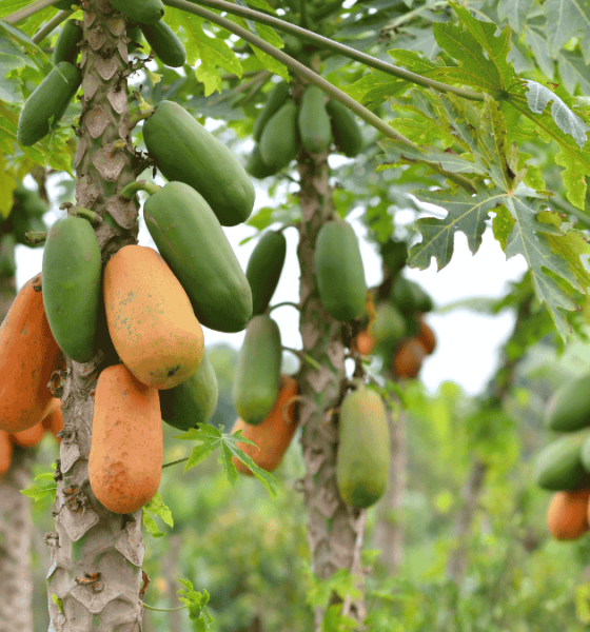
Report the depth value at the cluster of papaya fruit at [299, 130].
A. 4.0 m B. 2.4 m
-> B. 2.4 m
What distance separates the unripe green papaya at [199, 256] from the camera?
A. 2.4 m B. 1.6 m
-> B. 1.6 m
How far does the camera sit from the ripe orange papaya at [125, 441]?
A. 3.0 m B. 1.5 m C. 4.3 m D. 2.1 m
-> B. 1.5 m
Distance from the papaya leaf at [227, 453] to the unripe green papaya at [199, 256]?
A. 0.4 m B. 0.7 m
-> A. 0.4 m
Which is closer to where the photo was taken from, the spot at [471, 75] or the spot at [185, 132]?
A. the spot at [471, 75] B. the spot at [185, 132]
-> B. the spot at [185, 132]
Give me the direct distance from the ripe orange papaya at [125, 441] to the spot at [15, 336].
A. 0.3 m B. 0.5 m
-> A. 0.3 m
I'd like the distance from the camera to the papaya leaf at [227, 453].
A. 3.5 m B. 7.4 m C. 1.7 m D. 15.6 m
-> C. 1.7 m
